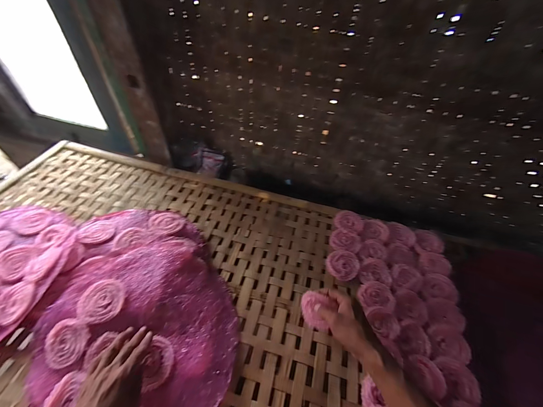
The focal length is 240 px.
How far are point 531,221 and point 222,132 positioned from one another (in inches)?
39.20

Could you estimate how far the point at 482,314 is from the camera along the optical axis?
91.3cm

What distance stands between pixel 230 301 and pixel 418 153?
61.4 cm

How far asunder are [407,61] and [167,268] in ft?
2.196

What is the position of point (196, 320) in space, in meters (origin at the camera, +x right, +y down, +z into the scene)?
(-0.144, 0.225, 0.456)

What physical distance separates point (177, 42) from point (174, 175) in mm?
349

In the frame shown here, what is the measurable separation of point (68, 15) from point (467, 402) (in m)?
1.140

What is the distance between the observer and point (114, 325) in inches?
16.90

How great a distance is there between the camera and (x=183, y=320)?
453 millimetres

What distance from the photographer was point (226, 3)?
529 mm

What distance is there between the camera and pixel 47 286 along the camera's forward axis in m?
0.454

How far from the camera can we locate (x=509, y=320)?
0.854m

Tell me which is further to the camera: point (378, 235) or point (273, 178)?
point (273, 178)

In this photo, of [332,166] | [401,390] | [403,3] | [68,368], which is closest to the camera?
[401,390]

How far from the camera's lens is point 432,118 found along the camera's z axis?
56.6 cm

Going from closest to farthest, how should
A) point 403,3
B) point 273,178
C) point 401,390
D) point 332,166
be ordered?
point 401,390 → point 403,3 → point 332,166 → point 273,178

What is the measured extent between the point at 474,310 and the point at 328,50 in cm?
108.7

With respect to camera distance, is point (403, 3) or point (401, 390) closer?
point (401, 390)

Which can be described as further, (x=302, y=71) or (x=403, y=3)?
(x=302, y=71)

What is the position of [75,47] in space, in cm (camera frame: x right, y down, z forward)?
(-50.4, -40.3, 61.0)

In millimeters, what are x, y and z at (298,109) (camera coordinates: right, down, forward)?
(75, -261, 655)

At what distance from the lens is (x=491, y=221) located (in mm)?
746

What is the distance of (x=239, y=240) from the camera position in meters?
0.597
